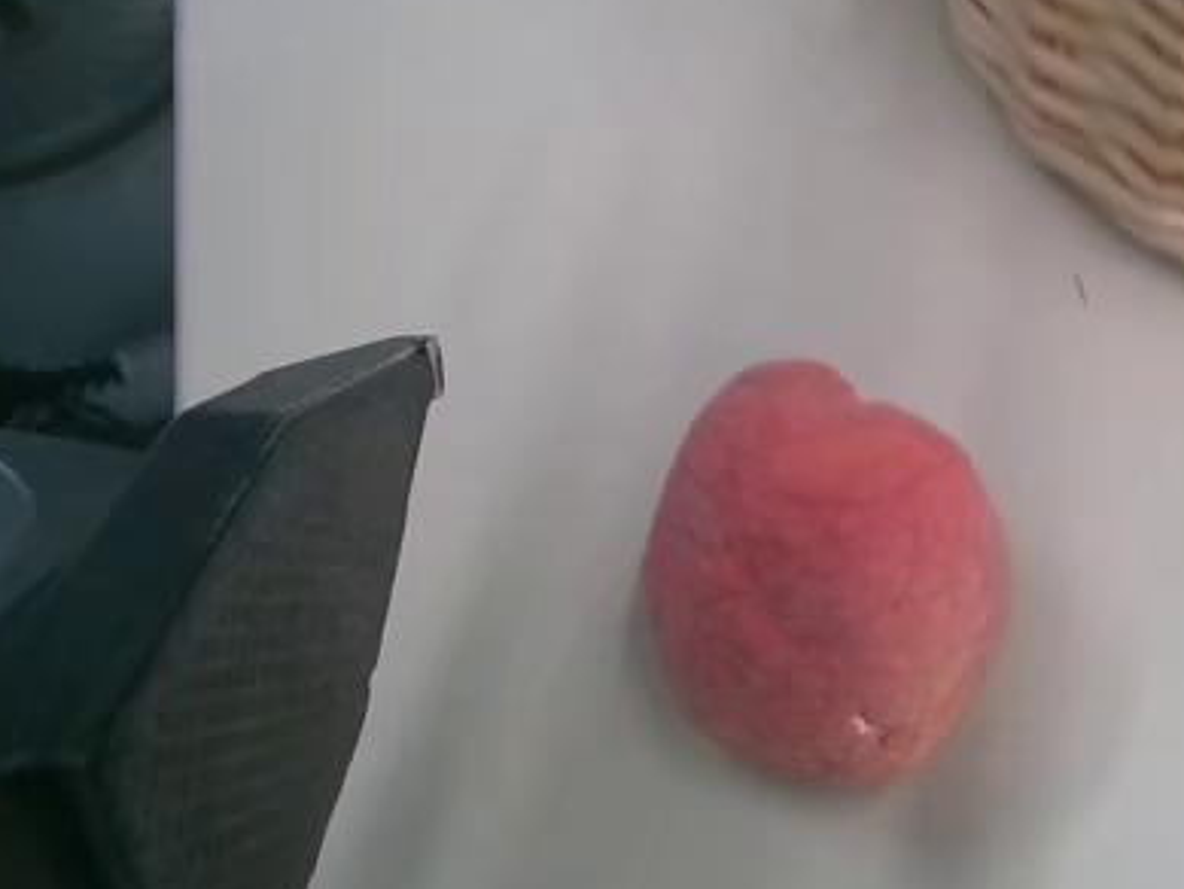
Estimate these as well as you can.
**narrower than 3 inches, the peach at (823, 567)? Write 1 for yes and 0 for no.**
1

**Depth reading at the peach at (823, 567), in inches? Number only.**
6.5

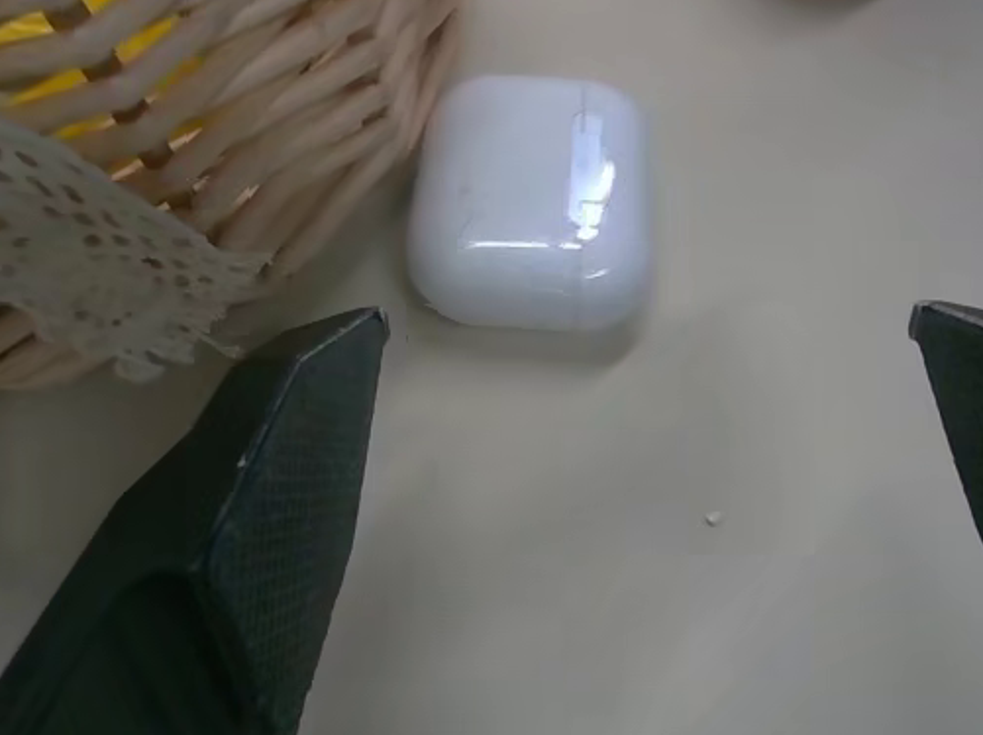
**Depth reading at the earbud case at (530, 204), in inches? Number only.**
5.7

